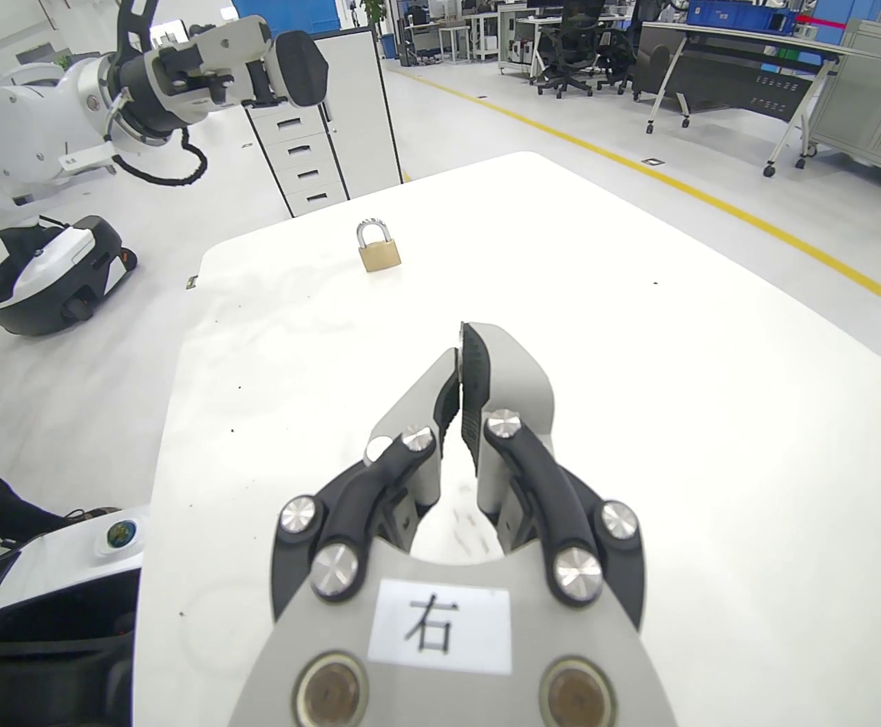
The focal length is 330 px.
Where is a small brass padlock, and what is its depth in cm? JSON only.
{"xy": [377, 256], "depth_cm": 39.8}
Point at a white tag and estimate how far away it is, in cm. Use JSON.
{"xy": [475, 635], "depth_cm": 5.7}
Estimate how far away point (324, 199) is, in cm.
170.0
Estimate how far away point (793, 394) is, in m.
0.23
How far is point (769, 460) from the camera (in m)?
0.20
